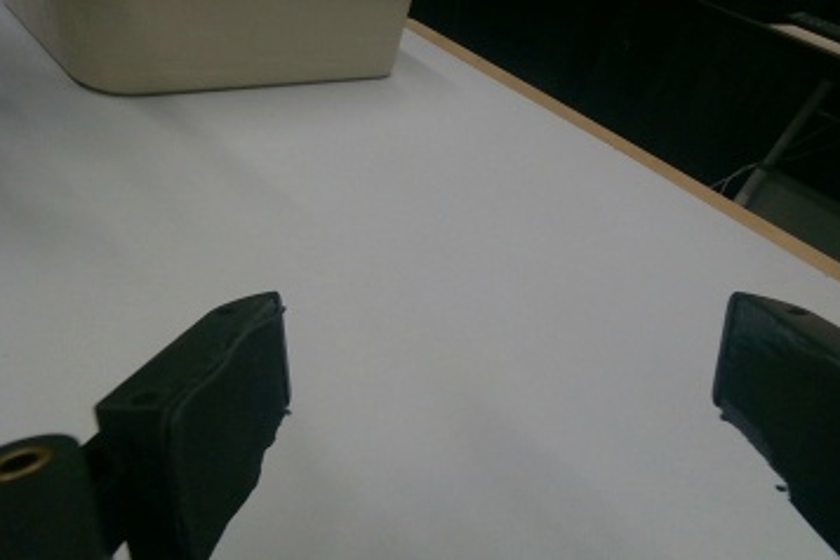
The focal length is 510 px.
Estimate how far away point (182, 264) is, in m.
0.221
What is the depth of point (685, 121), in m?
1.904
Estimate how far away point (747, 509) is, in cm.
20.3
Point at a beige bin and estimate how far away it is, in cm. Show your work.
Pixel: (212, 38)
Opposite edges: (45, 47), (396, 47)
Apparent span = 396 - 45 = 351 px
True span ~ 23.8 cm
Depth = focal length * true span / apparent span = 510 * 23.8 / 351 = 34.6 cm
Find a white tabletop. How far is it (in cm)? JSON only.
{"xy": [455, 262], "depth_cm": 27.4}
